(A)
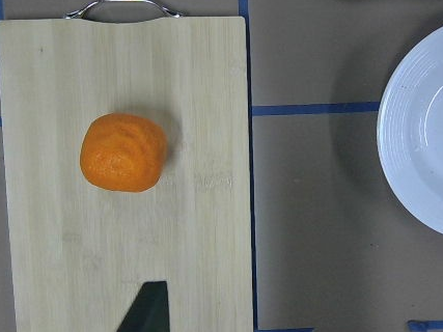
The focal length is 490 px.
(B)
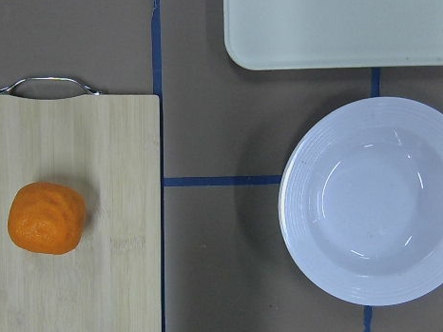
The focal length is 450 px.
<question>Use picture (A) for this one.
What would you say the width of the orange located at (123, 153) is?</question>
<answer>Approx. 7.5 cm</answer>
